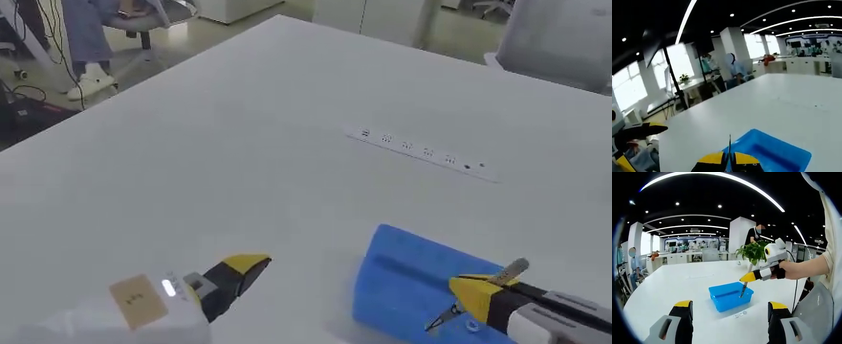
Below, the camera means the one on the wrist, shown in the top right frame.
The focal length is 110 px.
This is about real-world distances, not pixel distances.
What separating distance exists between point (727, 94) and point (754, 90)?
20.5cm

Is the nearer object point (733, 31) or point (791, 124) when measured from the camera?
point (791, 124)

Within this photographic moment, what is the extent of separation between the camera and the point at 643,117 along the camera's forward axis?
3189mm

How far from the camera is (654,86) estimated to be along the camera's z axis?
352.4cm

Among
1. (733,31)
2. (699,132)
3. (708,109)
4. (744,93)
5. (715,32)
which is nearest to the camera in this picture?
(699,132)

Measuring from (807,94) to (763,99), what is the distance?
24.6cm

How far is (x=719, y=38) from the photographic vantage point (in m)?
4.668

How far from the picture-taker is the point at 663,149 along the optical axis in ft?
1.002

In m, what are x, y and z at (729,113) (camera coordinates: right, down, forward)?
(0.013, 0.129, 0.482)

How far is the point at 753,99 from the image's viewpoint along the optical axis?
0.561 metres

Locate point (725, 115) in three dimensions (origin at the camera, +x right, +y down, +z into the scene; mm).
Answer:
(-8, 138, 468)

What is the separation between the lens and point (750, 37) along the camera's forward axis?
5161mm

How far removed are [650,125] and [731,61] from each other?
7.139ft

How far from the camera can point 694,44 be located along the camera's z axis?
1716mm

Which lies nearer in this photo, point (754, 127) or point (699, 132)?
point (754, 127)

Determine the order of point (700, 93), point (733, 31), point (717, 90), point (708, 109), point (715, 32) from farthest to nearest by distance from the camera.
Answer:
point (715, 32) > point (733, 31) > point (700, 93) > point (717, 90) > point (708, 109)

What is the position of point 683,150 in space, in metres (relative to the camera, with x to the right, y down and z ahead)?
(-0.155, 0.220, 0.292)

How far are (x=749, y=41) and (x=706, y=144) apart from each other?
5579 mm

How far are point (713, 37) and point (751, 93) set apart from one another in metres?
4.598

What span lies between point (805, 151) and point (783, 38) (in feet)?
25.049

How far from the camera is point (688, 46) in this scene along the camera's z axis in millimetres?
4211

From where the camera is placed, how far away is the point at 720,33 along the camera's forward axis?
159.95 inches

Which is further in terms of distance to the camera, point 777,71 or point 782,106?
point 777,71
